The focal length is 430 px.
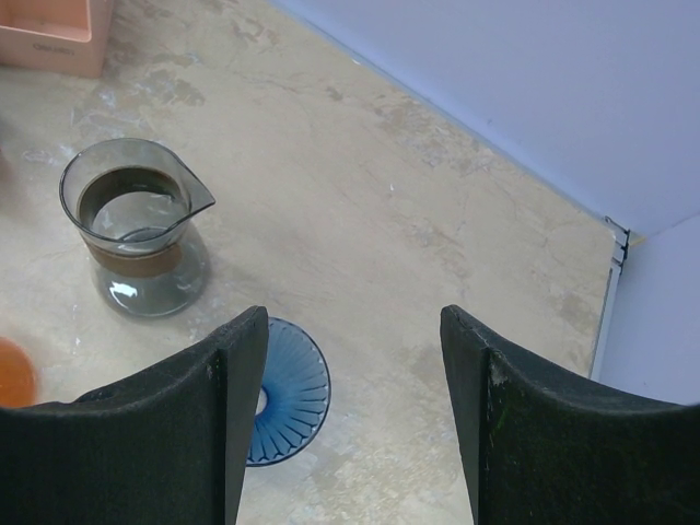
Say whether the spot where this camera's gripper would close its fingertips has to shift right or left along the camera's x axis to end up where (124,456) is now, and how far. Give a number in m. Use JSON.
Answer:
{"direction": "left", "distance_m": 0.031}

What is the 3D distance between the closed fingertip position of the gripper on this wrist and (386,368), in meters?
0.258

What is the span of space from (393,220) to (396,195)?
34mm

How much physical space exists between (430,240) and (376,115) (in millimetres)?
170

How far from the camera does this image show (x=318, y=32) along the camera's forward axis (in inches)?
21.33

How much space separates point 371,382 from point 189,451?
1.031ft

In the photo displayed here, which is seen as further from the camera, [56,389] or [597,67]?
[597,67]

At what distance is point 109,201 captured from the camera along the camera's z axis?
0.962 ft

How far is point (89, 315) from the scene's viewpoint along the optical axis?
335 mm

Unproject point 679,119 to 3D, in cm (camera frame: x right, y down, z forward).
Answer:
(35.2, -16.2, 46.2)

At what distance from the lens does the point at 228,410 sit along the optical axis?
0.103m

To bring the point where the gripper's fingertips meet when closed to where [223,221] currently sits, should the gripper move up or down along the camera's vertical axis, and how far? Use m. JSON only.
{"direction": "up", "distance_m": 0.059}

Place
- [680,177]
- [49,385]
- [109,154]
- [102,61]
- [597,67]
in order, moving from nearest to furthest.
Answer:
[109,154]
[49,385]
[102,61]
[597,67]
[680,177]

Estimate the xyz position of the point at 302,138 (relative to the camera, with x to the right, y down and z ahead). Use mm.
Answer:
(-60, -141, 467)

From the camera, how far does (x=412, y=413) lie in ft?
1.263

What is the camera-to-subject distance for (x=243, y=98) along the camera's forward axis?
1.521 ft

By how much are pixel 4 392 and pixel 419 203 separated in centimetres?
39.8

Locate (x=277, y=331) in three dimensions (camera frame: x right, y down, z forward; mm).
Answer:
(-57, 45, 306)

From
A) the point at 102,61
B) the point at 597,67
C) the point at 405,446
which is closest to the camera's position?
the point at 405,446

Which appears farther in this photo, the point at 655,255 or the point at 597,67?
the point at 655,255

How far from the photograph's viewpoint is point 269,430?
0.304m

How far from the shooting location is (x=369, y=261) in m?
0.432

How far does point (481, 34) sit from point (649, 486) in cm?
53.7

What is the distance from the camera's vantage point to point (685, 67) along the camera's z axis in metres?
0.425

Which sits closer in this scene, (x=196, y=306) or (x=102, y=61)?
(x=196, y=306)

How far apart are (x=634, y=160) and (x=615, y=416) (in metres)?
0.580

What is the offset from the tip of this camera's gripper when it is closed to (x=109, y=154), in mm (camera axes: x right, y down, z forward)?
(-153, -86, 115)
